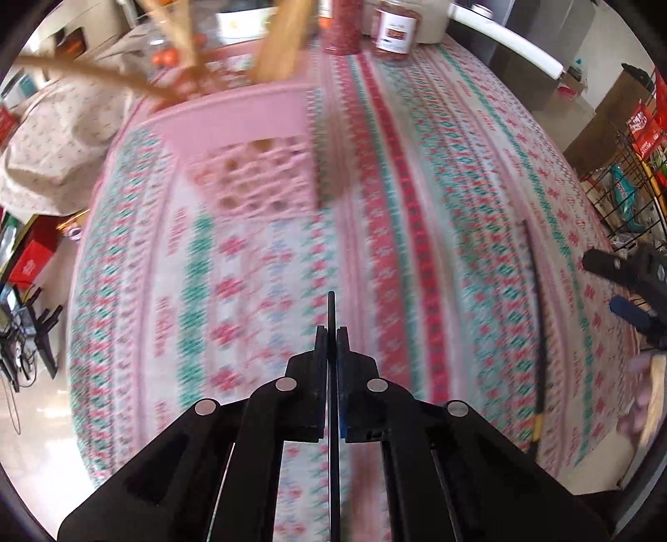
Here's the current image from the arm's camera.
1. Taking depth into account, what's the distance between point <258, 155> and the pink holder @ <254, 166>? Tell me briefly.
approx 0.3 inches
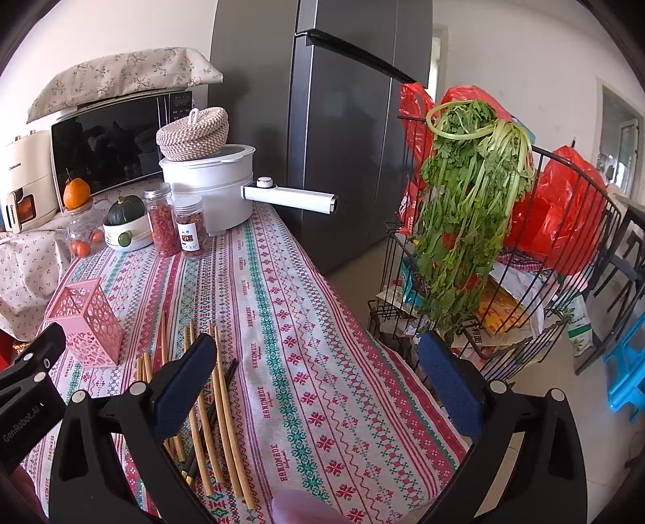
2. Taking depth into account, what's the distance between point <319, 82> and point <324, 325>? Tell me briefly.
approx 22.5 inches
